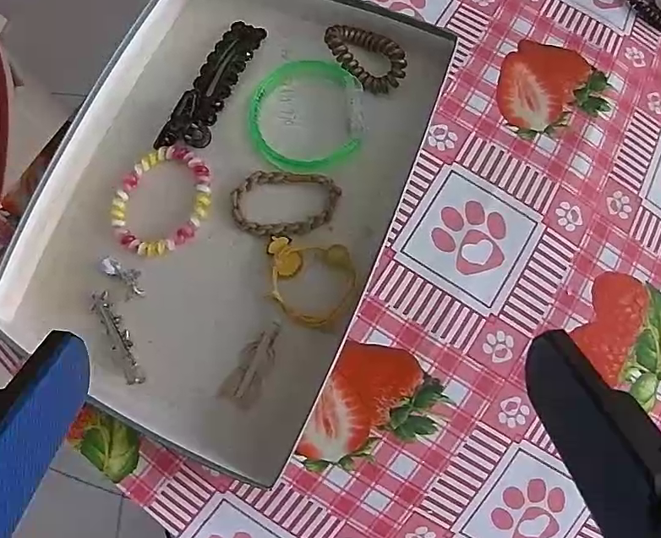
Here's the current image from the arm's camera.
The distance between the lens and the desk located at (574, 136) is 0.319 meters.
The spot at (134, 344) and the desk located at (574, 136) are 0.317 meters apart.
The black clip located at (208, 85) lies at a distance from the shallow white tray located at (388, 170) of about 0.133 meters.
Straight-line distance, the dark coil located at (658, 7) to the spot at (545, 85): 0.145 meters.
